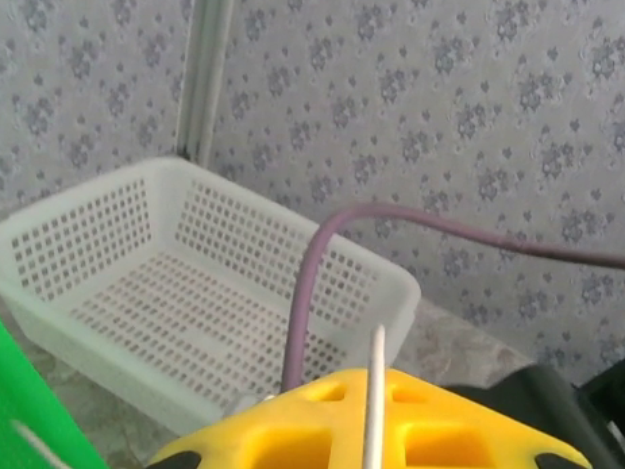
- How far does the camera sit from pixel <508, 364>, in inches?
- 25.1 inches.
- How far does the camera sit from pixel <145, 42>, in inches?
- 28.9 inches.
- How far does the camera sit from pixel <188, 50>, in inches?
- 31.8 inches.
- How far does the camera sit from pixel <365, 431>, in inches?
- 2.6 inches.
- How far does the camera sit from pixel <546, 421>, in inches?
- 5.3 inches.
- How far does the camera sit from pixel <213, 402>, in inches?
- 19.8 inches.
